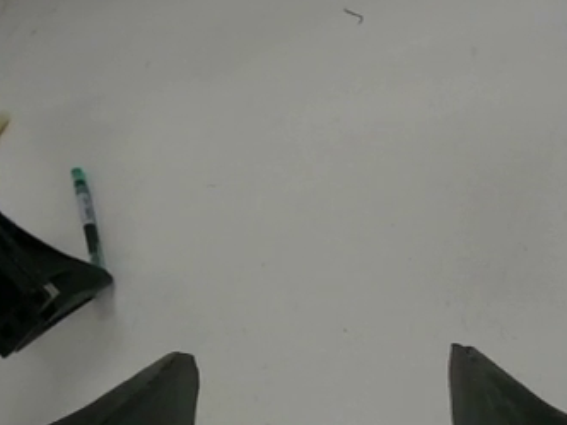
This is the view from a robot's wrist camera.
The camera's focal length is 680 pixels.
* **estimated 3D distance, pixel (x=468, y=417) to pixel (x=374, y=400):** 24.5 cm.
* **proximity winner pixel (x=403, y=224) vs pixel (x=106, y=7):** Pixel (x=403, y=224).
* **farthest of pixel (x=315, y=133) and pixel (x=555, y=23):** Pixel (x=315, y=133).
* **distance camera to pixel (x=374, y=400):** 36.3 cm.
* **viewer distance to pixel (x=520, y=369):** 31.9 cm.
